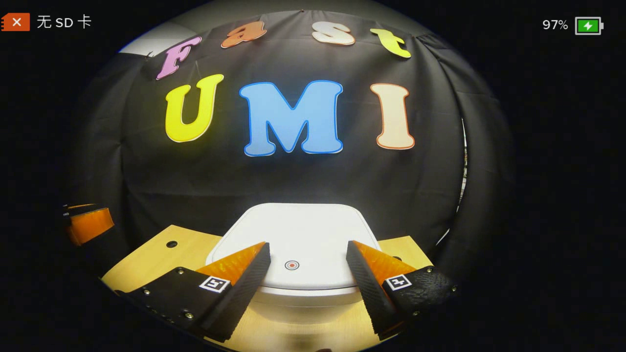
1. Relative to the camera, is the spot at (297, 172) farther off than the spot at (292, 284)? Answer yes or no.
yes
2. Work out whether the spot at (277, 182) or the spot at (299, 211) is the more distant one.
the spot at (277, 182)
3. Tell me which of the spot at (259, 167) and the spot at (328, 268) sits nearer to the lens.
the spot at (328, 268)
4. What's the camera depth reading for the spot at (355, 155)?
50.9 cm
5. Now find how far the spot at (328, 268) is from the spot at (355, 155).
44.5 cm
